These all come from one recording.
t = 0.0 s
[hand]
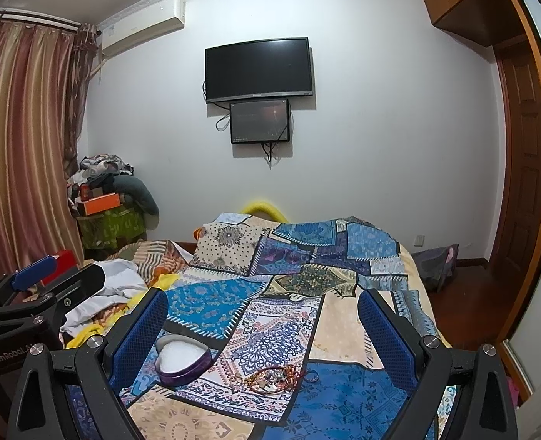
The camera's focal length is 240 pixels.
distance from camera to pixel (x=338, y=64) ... 1.36 m
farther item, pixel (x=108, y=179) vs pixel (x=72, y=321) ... pixel (x=108, y=179)
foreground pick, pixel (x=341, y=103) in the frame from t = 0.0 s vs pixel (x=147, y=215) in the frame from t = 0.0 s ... pixel (x=341, y=103) in the frame from t = 0.0 s
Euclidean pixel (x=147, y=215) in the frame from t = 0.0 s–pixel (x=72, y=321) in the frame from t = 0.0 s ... 1.41 m
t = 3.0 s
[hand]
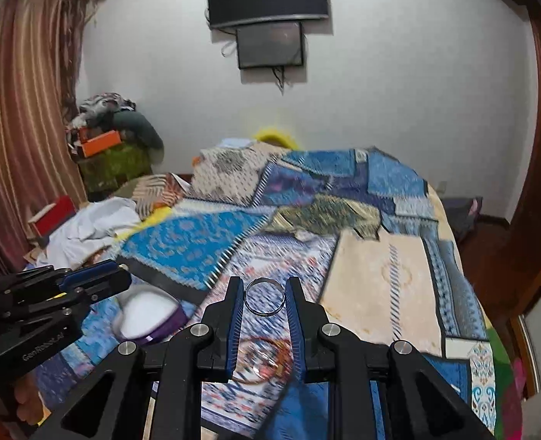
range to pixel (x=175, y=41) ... 1.23 m
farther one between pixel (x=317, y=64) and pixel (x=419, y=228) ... pixel (x=317, y=64)
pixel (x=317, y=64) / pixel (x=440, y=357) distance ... 1.50 m
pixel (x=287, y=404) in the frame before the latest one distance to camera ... 0.23 m
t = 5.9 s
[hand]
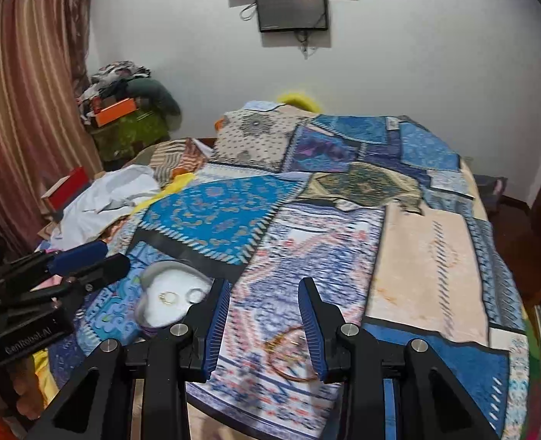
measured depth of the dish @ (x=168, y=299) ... 0.25 m
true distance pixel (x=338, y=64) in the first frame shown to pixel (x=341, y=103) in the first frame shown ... 0.30 m
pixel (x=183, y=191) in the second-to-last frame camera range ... 1.09 m
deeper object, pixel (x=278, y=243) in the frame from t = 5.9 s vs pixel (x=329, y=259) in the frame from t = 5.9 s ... pixel (x=278, y=243) in the frame from t = 5.9 s
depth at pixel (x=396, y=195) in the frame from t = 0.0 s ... 1.57 m
